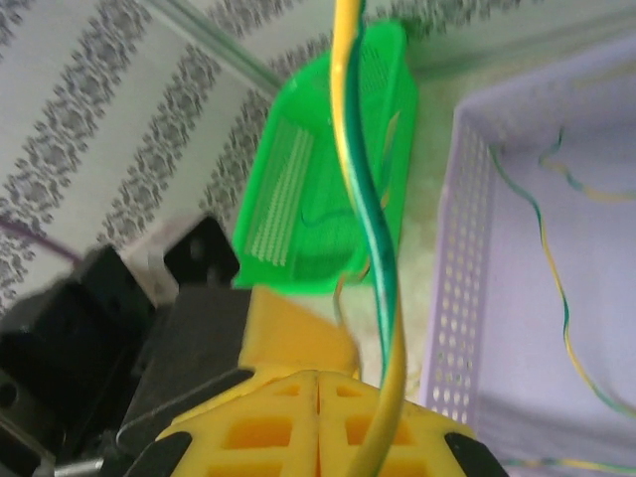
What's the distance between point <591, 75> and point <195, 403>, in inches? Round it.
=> 15 in.
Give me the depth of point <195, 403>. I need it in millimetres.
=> 104 mm.
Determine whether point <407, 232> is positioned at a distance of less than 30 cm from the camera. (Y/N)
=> N.
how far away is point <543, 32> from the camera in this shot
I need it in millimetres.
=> 452 mm.
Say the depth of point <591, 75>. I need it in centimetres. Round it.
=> 32 cm.
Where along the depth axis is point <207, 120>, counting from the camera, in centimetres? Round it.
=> 72 cm.
